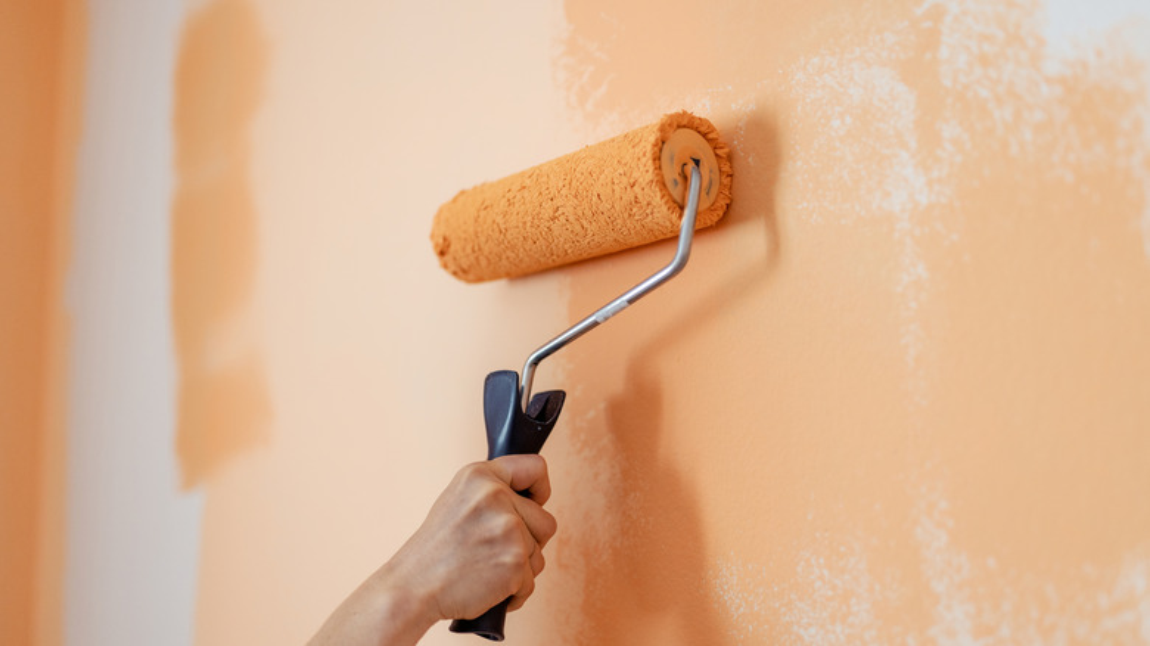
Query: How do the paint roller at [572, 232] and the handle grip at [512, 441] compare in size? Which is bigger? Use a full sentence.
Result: In reality, between the paint roller at [572, 232] and the handle grip at [512, 441], the bigger object is the paint roller.
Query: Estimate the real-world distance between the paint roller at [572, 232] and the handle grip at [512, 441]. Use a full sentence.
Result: Going straight from the paint roller at [572, 232] to the handle grip at [512, 441] covers 4.4 inches.
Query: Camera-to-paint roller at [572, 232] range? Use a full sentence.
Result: The paint roller at [572, 232] is at a depth of 26.0 inches.
